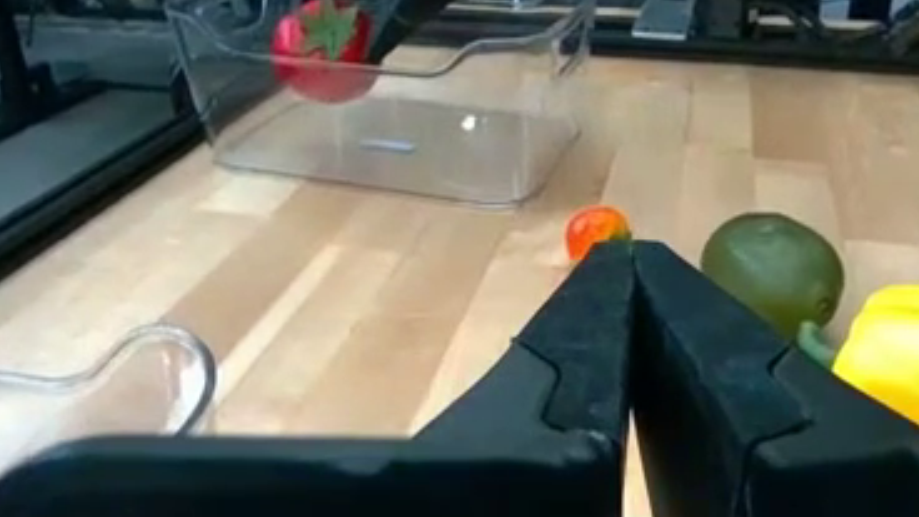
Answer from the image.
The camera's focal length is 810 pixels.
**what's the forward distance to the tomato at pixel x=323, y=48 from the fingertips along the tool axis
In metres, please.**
0.393 metres along the approach axis.

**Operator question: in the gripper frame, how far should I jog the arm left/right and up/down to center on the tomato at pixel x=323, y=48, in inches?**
Shift 6.1 inches to the left and 2.5 inches down.

